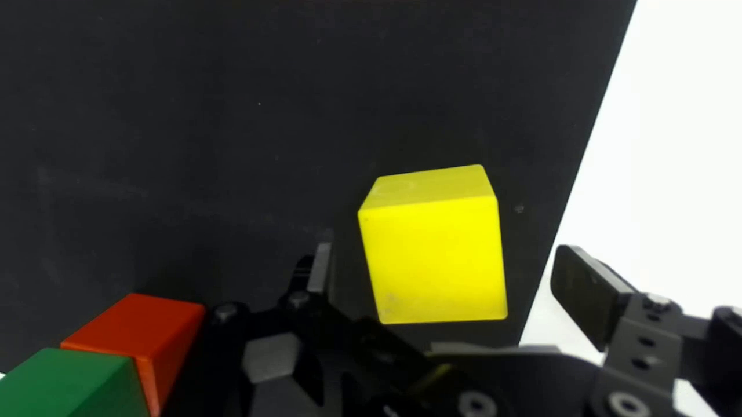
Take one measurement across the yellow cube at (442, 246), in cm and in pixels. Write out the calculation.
Real size: about 4.9 cm
Edges: (365, 254), (501, 241)
Size in the image = sqrt((501 - 365)^2 + (254 - 241)^2) = 137 px
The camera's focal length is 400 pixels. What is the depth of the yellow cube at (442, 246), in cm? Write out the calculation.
Distance = focal length * real size / size in the image = 400 * 4.9 / 137 = 14.3 cm
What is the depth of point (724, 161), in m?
0.16
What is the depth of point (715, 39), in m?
0.15
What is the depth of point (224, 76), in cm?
18.8
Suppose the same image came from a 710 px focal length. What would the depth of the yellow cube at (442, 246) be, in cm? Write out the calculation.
Distance = focal length * real size / size in the image = 710 * 4.9 / 137 = 25.4 cm
